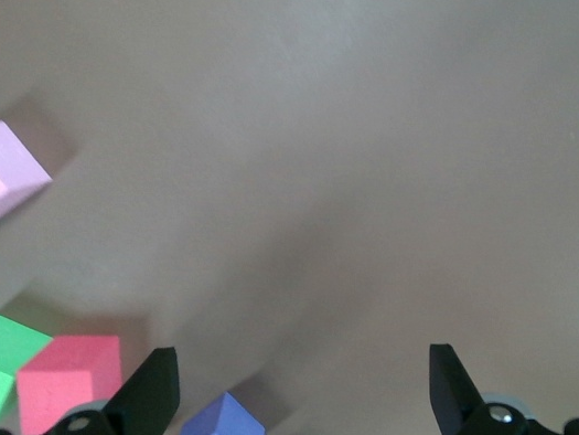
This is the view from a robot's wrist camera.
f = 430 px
(1) If a laser pointer held at the green block at pixel 7,345 put its dot on the purple block at pixel 223,433, in which direction across the image was it shining, left or right?
Solution: right
(2) To separate the green block at pixel 7,345 from the gripper, is it good advice to move the green block at pixel 7,345 toward the camera image's right?
Solution: no
(3) Which of the image's two halves, right or left, should you print if you want the red block at pixel 76,370 in the print?
Solution: left
(4) If you traced a finger across the picture starting from its right side, would it hit the red block at pixel 76,370 after the purple block at pixel 223,433?
Solution: yes
